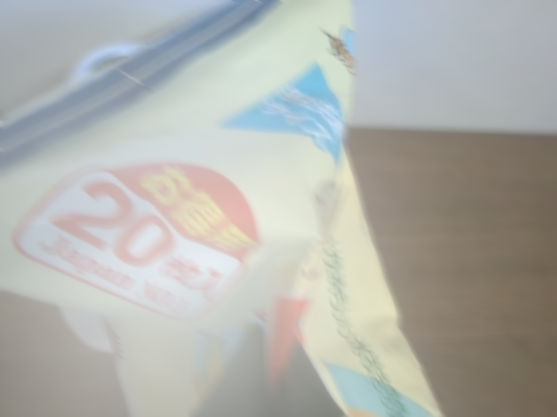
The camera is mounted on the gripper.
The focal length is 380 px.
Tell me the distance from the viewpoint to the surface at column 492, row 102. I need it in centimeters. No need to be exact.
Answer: 26 centimetres
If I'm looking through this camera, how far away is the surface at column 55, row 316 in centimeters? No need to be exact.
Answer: 18 centimetres
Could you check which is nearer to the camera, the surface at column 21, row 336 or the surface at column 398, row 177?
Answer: The surface at column 21, row 336
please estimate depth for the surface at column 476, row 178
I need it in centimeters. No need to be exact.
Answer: 26 centimetres
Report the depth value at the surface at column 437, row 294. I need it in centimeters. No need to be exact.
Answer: 22 centimetres
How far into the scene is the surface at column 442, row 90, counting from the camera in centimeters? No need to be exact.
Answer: 25 centimetres
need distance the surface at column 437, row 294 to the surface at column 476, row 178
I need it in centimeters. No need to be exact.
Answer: 10 centimetres
